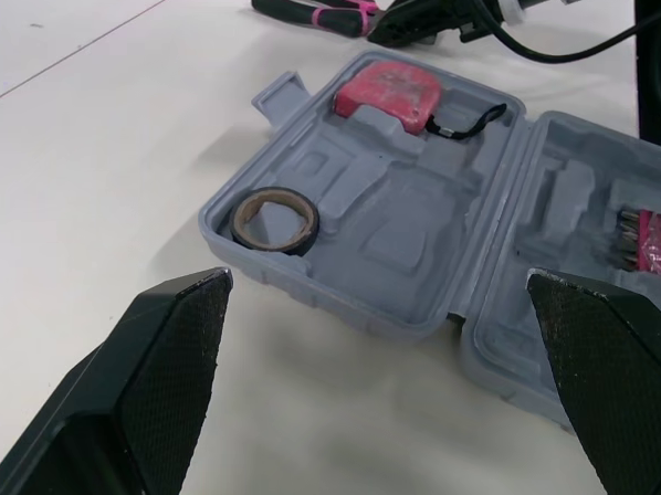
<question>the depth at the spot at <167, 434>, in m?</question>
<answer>0.069 m or so.</answer>
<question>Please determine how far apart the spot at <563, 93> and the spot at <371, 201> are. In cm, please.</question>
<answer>approx 20.8 cm</answer>
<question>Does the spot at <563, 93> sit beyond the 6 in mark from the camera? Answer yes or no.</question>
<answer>yes</answer>
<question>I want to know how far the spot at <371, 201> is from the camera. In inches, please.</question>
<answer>Looks like 9.2 in.</answer>
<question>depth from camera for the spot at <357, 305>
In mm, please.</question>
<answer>179 mm from the camera.</answer>
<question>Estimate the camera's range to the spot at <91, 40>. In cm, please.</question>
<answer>Depth: 34.1 cm.</answer>
